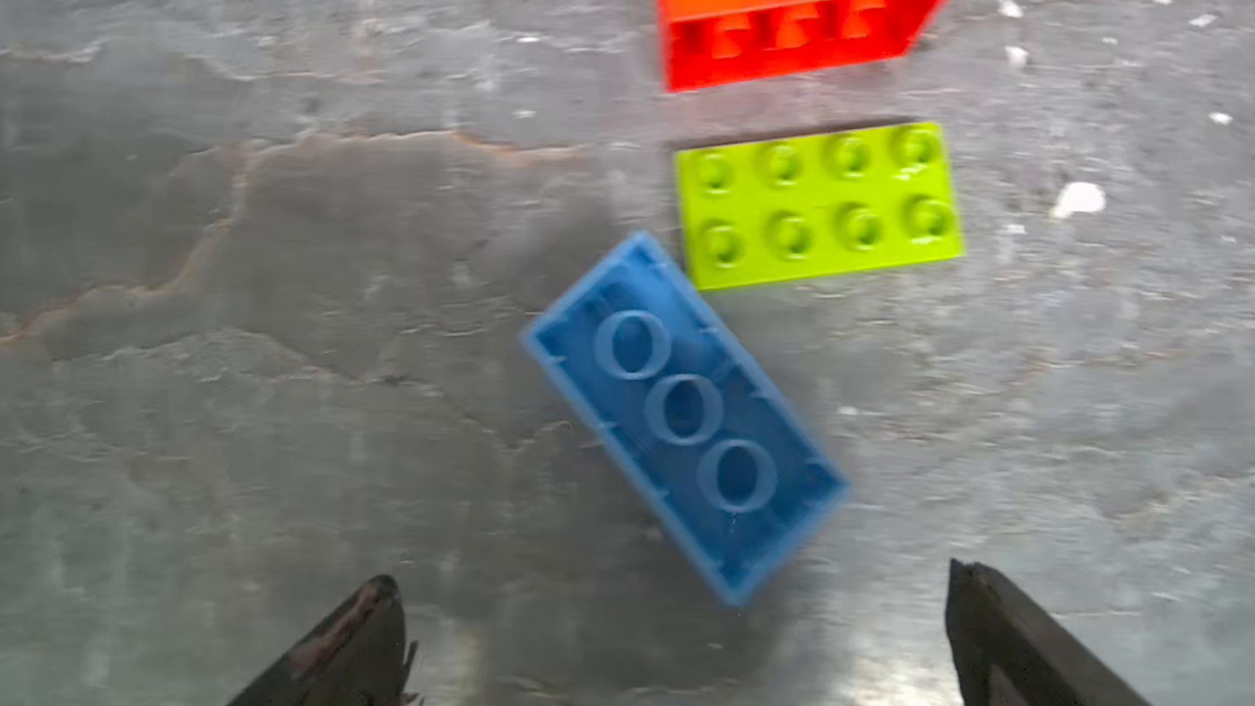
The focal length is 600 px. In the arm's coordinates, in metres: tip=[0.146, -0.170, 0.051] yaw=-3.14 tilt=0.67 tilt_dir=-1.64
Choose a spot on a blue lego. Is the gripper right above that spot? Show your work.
Blue lego: at (692, 419)
Where the gripper would land: (667, 556)
Offset right in the picture ≈ 0.004 m
Offset up in the picture ≈ 0.029 m
Picture right, in the arm's axes = (cos(yaw), sin(yaw)) = (cos(-3.14), sin(-3.14)) = (-1.000, -0.002)
Picture up, in the arm's axes = (-sin(yaw), cos(yaw)) = (0.002, -1.000)
Move = offset right · picture right + offset up · picture up = 0.004 · (-1.000, -0.002) + 0.029 · (0.002, -1.000) = (-0.004, -0.029) m
Target = tip + move = (0.146, -0.170) + (-0.004, -0.029) = (0.142, -0.199) m
Distance to move = √((-0.004)² + (-0.029)²) = 0.029 m
Lined up (within 0.02 m)? 0.029 ≥ 0.02, so no
